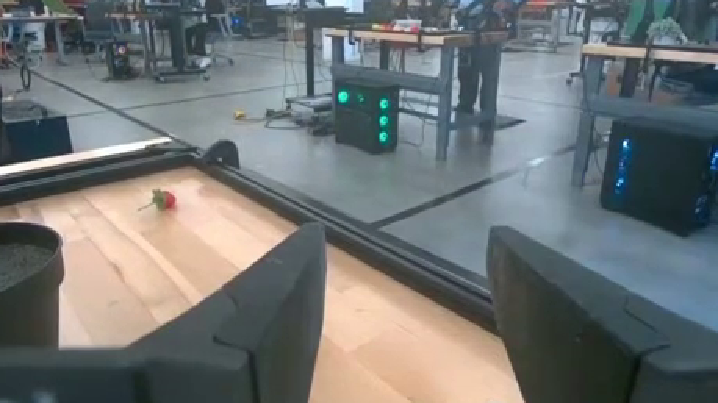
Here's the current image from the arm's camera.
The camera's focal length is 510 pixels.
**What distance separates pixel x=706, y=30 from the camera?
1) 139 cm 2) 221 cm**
2

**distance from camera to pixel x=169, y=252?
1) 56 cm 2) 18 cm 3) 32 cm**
1

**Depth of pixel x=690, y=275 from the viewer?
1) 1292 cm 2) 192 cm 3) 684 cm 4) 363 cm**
2

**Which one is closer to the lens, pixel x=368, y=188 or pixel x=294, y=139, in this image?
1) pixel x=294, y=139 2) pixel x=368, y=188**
2

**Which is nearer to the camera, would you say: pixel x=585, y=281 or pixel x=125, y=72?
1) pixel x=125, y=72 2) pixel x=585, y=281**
2

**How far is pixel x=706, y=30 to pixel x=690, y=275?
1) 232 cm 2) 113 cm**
2

